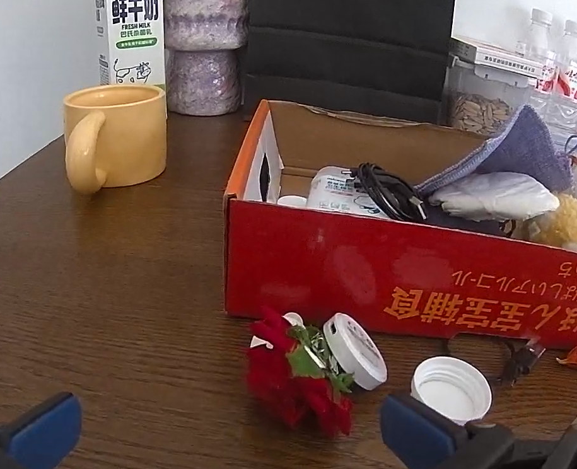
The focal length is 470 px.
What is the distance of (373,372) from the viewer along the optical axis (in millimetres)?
206

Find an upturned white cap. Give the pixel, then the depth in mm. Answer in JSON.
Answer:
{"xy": [452, 388], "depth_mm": 222}

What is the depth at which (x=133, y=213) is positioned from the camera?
362 millimetres

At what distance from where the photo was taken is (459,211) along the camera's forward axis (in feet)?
0.935

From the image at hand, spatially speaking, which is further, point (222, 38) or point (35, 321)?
point (222, 38)

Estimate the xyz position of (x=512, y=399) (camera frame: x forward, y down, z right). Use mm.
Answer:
(223, 85, 123)

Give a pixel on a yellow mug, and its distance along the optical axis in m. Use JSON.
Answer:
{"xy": [114, 142], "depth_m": 0.377}

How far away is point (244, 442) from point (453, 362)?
0.116 meters

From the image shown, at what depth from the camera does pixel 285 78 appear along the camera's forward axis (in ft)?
1.931

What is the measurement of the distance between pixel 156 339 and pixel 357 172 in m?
0.164

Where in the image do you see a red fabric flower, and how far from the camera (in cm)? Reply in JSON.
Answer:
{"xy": [297, 375], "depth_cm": 17.1}

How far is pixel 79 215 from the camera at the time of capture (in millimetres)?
351

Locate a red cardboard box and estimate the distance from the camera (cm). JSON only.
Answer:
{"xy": [423, 274], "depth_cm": 23.4}

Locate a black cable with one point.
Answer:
(385, 187)

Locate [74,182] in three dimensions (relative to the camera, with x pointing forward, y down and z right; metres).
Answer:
(0.344, -0.044, -0.167)

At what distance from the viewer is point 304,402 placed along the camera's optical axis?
0.178m

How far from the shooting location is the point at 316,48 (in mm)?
568

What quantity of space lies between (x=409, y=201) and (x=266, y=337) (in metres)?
0.149

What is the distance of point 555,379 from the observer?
238mm

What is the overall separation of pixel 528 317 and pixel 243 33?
49.2 cm

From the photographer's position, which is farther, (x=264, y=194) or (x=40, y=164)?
(x=40, y=164)

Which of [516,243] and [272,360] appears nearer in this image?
[272,360]

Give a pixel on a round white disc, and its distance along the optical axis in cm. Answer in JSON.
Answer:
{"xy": [353, 351], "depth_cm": 20.5}
